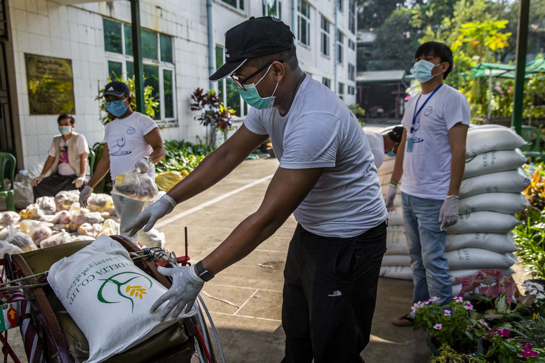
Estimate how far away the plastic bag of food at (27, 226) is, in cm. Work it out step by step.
Opposite edges: (19, 227), (40, 221)
True size ≈ 21.5 cm
Size in pixels = √((40 − 19)² + (227 − 221)²) = 22 px
Focal length ≈ 430 px
Depth = focal length × true size / size in pixels = 430 × 21.5 / 22 = 420.2 cm
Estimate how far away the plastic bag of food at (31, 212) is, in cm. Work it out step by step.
Opposite edges: (22, 218), (39, 206)
True size ≈ 23.5 cm
Size in pixels = √((39 − 22)² + (218 − 206)²) = 21 px
Depth = focal length × true size / size in pixels = 430 × 23.5 / 21 = 481.2 cm
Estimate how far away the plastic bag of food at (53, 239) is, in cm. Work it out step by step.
Opposite edges: (39, 244), (71, 237)
True size ≈ 31.0 cm
Size in pixels = √((71 − 39)² + (244 − 237)²) = 33 px
Depth = focal length × true size / size in pixels = 430 × 31.0 / 33 = 403.9 cm
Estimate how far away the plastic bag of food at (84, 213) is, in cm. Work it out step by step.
Opposite edges: (70, 206), (103, 221)
True size ≈ 40.2 cm
Size in pixels = √((103 − 70)² + (221 − 206)²) = 36 px
Depth = focal length × true size / size in pixels = 430 × 40.2 / 36 = 480.2 cm
